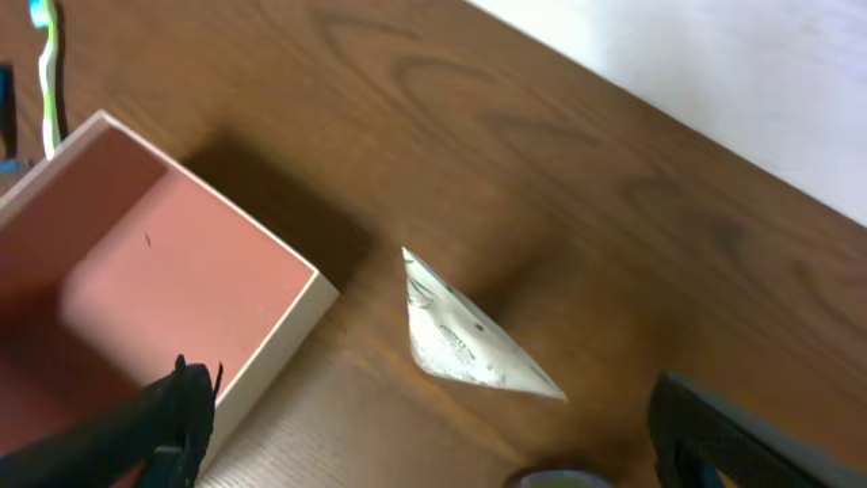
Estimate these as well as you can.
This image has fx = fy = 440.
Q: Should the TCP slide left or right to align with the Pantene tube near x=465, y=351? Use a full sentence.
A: Compared with the jaws, the Pantene tube near x=465, y=351 is off to the right.
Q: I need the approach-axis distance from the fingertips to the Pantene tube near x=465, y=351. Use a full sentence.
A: Measured along the approach axis, the fingertips are short of the Pantene tube near x=465, y=351 by 7.7 cm.
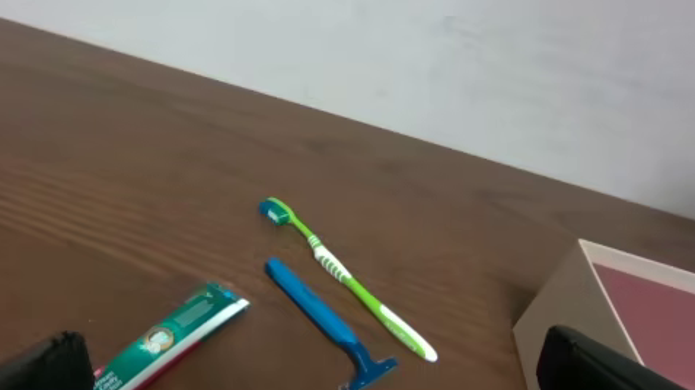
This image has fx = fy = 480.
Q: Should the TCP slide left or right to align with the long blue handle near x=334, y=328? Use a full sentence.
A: Compared with the jaws, the long blue handle near x=334, y=328 is off to the right.
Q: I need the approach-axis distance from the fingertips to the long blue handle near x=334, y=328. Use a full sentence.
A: Measured along the approach axis, the fingertips are short of the long blue handle near x=334, y=328 by 15.9 cm.
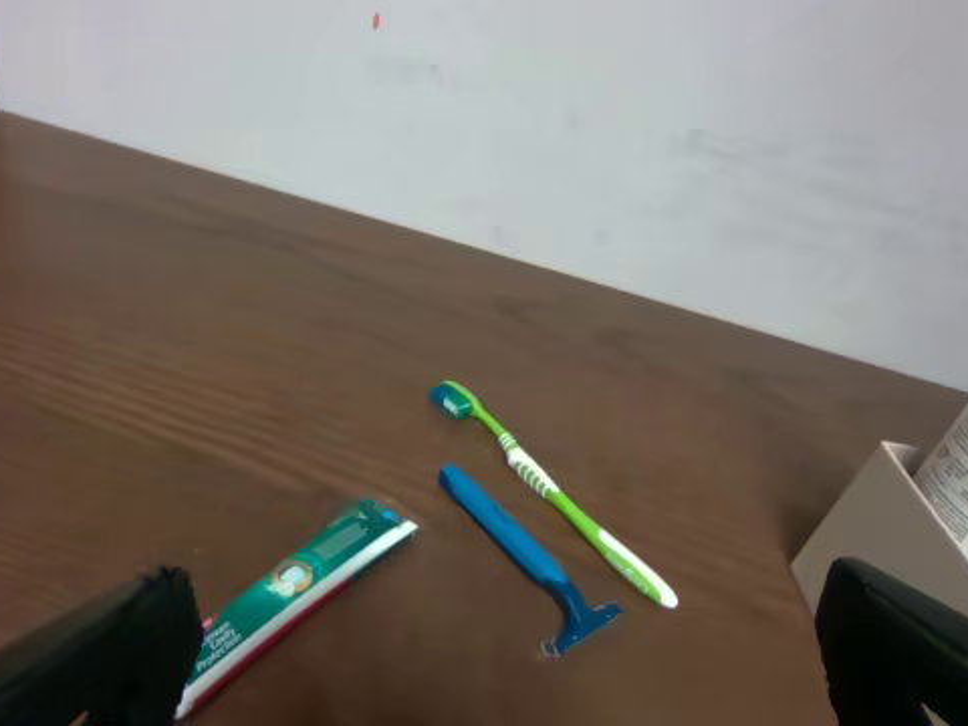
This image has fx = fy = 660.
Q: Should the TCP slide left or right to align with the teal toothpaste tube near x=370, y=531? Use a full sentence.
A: Compared with the jaws, the teal toothpaste tube near x=370, y=531 is off to the left.
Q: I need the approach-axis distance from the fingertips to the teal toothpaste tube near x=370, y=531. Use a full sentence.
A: Measured along the approach axis, the fingertips are short of the teal toothpaste tube near x=370, y=531 by 16.1 cm.
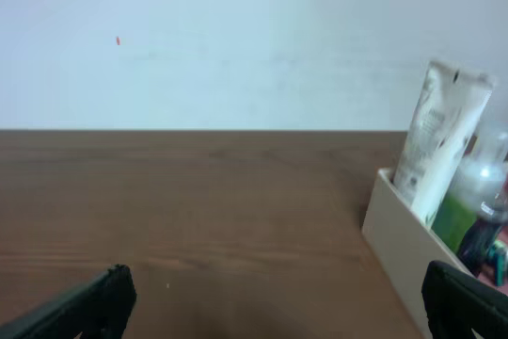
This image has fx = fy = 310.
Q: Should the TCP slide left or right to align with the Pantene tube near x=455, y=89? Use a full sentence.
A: Compared with the jaws, the Pantene tube near x=455, y=89 is off to the right.
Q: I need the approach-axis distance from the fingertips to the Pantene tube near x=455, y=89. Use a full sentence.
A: Measured along the approach axis, the fingertips are short of the Pantene tube near x=455, y=89 by 18.6 cm.
